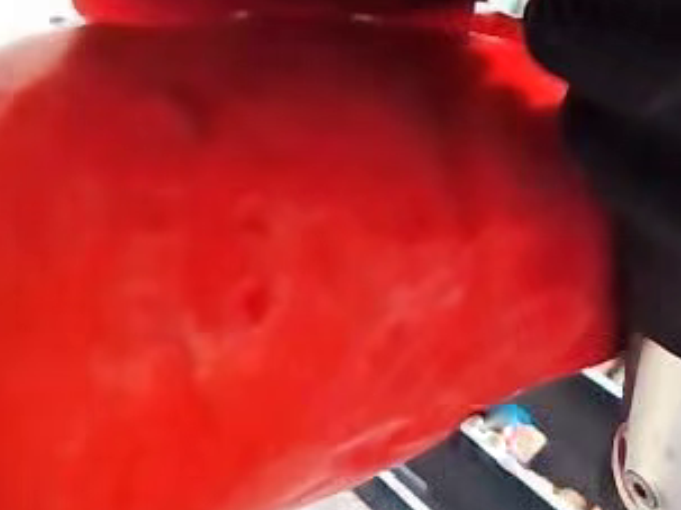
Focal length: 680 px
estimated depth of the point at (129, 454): 6.1 cm
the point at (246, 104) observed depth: 6.8 cm
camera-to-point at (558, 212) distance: 7.9 cm
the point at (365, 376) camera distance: 7.3 cm
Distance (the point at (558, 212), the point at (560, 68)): 2.0 cm
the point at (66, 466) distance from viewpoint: 6.0 cm
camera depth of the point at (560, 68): 6.4 cm
